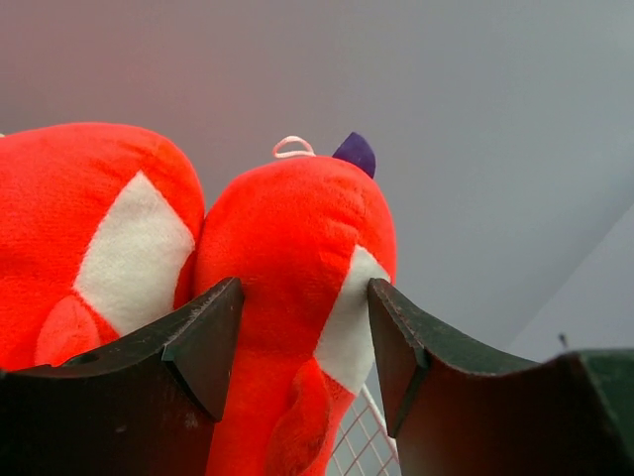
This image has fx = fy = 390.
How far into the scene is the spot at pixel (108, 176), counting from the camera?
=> approximately 13.4 cm
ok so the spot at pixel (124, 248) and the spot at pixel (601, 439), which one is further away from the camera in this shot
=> the spot at pixel (124, 248)
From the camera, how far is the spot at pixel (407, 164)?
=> approximately 41.5 cm
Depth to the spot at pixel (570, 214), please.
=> approximately 57.5 cm
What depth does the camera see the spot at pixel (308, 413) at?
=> approximately 13.8 cm
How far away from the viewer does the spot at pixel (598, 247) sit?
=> approximately 64.5 cm
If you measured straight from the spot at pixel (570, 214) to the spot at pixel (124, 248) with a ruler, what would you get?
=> approximately 62.7 cm
